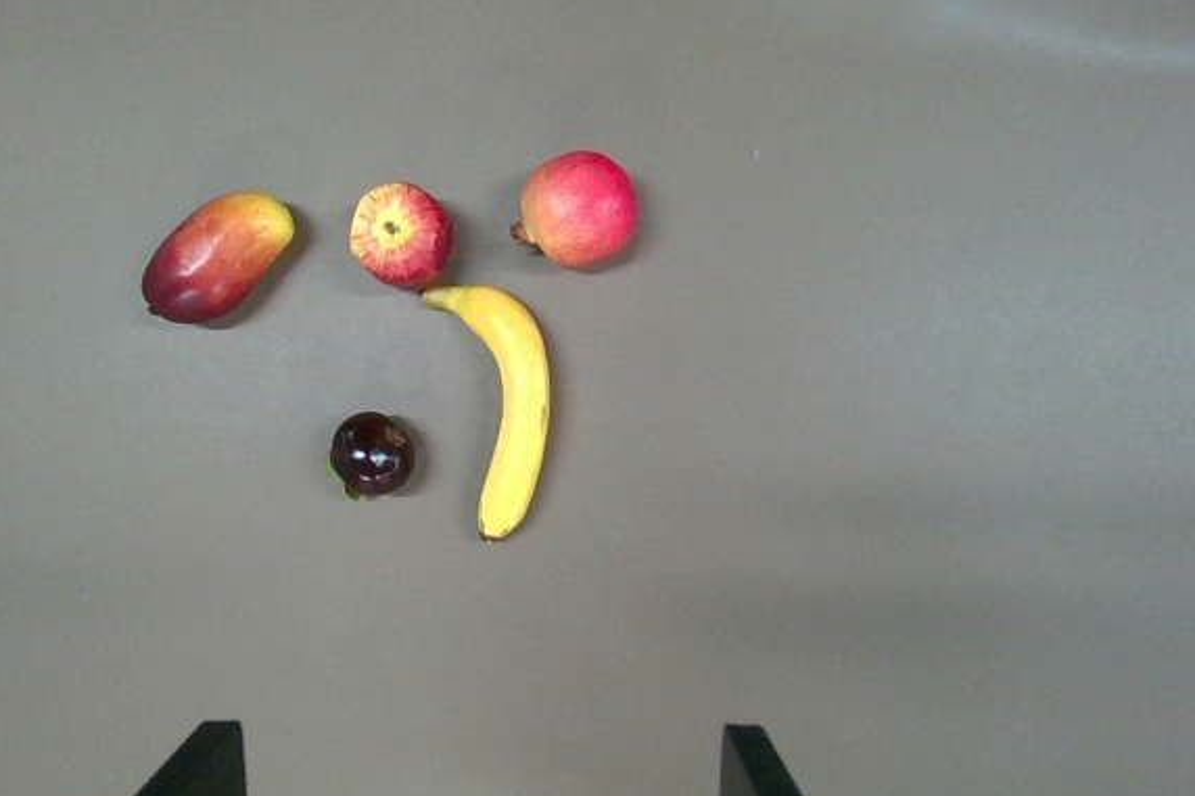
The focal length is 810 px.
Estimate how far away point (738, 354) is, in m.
0.594
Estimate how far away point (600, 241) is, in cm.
53.9
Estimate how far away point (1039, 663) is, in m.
0.593
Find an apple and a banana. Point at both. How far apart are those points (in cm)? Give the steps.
Apple: pixel (404, 226), depth ≈ 54.0 cm
Banana: pixel (496, 316), depth ≈ 57.1 cm
Difference across the image ≈ 8.1 cm
Depth difference = 57.1 - 54.0 = 3.1 cm
Straight-line distance = √(difference across the image² + depth difference²) = √(8.1² + 3.1²) = 8.7 cm
